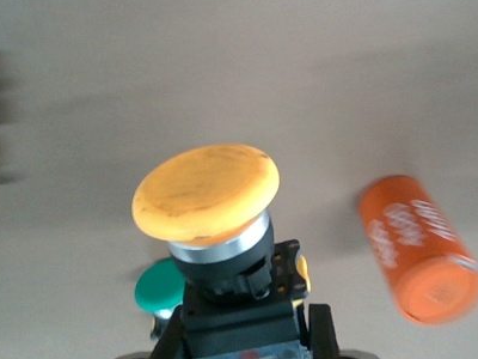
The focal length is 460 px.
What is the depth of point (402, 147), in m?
0.279
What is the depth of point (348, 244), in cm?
31.2
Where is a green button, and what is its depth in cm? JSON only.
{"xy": [160, 286], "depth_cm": 28.0}
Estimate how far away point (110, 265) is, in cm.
29.7
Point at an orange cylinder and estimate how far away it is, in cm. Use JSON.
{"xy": [436, 281], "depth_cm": 22.7}
